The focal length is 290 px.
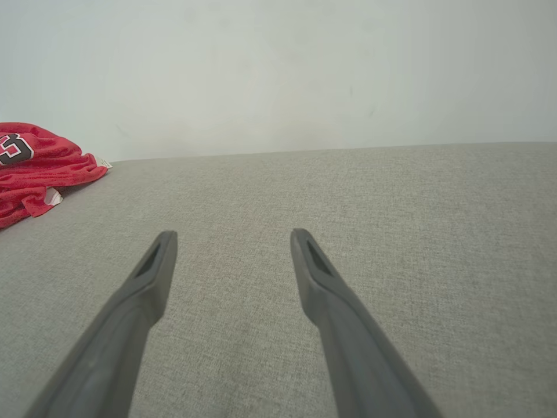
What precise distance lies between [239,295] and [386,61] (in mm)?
437

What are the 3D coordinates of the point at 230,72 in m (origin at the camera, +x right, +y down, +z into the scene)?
(-0.091, -0.256, 0.541)

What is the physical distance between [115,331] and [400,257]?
17.3 cm

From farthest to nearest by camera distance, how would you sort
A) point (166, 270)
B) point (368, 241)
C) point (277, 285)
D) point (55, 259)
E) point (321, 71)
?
point (321, 71) > point (55, 259) > point (368, 241) > point (277, 285) > point (166, 270)

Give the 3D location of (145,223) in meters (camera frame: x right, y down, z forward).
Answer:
(-0.137, 0.014, 0.278)

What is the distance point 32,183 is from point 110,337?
0.423 m

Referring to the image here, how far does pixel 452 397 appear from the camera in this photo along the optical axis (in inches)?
4.82

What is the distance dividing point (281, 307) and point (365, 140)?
42.7 cm

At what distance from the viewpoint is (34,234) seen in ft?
1.011

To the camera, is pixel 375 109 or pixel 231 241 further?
pixel 375 109

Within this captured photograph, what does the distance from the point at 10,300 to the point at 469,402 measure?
0.338 meters

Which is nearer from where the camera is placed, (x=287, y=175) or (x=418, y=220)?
(x=418, y=220)

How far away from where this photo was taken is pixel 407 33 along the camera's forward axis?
0.438 m

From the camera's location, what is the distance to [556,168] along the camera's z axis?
0.252m

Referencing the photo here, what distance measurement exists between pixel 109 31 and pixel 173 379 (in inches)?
27.67

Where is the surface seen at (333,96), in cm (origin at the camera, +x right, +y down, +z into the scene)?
(9.2, -19.1, 50.9)

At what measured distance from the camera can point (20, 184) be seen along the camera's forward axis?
13.65 inches

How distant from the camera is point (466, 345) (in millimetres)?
139

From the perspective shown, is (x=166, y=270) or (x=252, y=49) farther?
(x=252, y=49)

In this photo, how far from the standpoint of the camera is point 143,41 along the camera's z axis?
564mm

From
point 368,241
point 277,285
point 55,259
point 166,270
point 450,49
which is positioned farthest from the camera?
point 450,49

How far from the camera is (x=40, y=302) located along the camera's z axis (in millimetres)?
210

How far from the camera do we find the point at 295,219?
9.51 inches
